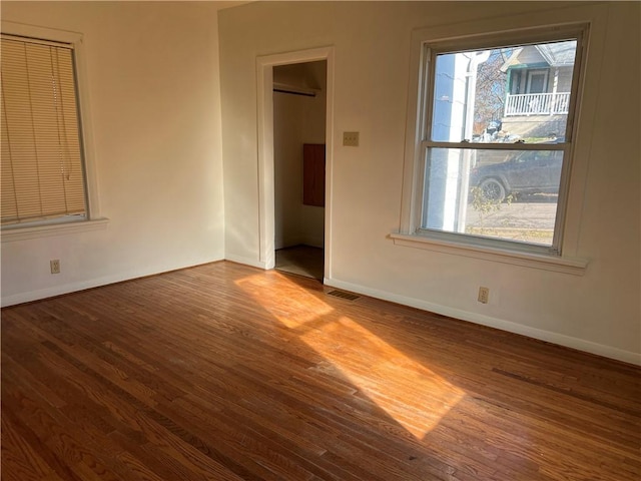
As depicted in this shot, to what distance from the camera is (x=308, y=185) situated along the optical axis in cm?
580

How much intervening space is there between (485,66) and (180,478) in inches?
119

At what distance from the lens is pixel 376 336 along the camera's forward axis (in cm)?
315

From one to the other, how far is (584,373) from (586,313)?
416mm

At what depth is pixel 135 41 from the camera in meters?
4.01

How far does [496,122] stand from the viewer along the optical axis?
312 cm

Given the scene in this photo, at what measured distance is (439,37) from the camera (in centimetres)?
321

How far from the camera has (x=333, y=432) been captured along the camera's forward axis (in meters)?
2.11

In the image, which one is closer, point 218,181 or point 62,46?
point 62,46

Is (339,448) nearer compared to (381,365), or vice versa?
(339,448)

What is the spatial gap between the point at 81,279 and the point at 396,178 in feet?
9.27

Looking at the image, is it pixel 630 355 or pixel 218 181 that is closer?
pixel 630 355

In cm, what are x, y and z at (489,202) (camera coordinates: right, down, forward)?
(119, -27, 323)

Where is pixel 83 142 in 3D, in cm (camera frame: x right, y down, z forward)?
(-198, -82, 383)

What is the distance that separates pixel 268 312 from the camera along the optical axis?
3.56 meters

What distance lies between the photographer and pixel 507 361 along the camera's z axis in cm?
282

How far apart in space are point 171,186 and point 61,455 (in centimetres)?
296

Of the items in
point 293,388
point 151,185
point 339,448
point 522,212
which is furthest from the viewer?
point 151,185

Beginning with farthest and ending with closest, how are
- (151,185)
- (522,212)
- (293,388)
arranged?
(151,185)
(522,212)
(293,388)

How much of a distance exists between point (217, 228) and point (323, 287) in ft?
4.92

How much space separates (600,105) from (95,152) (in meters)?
3.76

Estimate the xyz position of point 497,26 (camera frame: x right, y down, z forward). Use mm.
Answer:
(1143, -1383, 2955)

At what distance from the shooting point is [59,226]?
12.3ft
